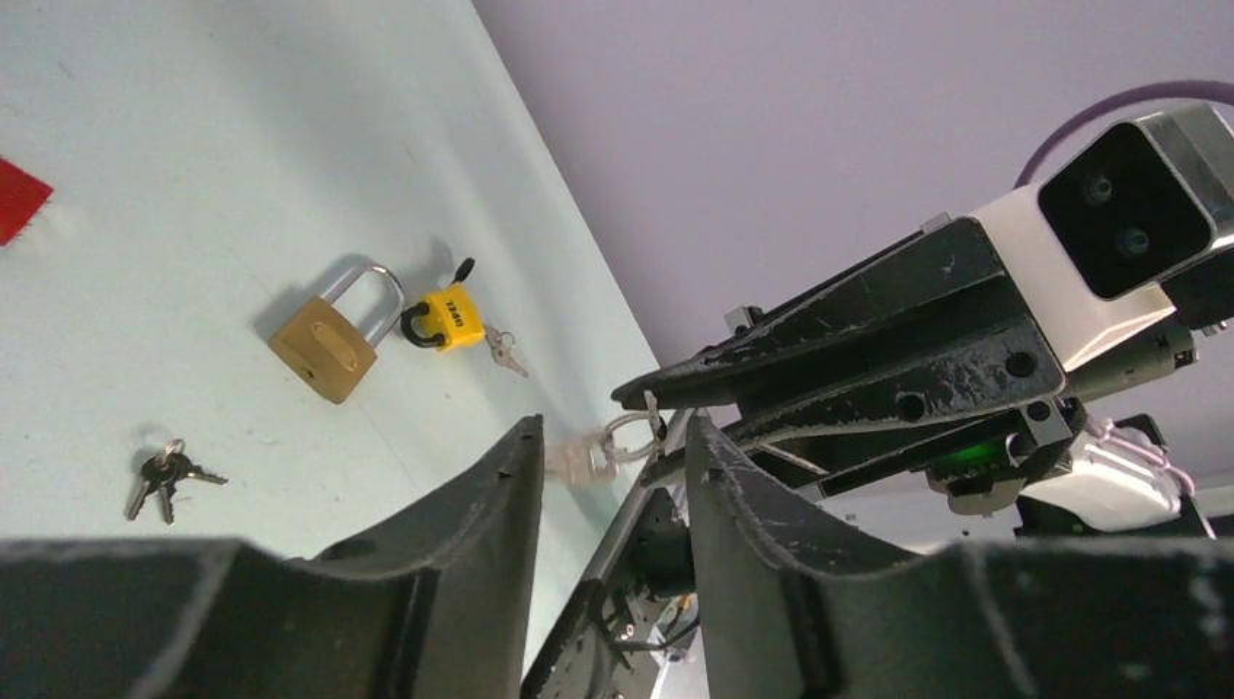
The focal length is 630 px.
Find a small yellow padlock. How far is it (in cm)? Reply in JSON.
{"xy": [447, 316], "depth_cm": 47.4}
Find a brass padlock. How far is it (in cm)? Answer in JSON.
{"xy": [319, 342], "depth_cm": 38.6}
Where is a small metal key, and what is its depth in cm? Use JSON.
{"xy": [499, 338], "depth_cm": 55.9}
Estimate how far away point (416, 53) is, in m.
0.595
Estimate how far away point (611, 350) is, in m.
0.730
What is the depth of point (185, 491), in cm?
31.1
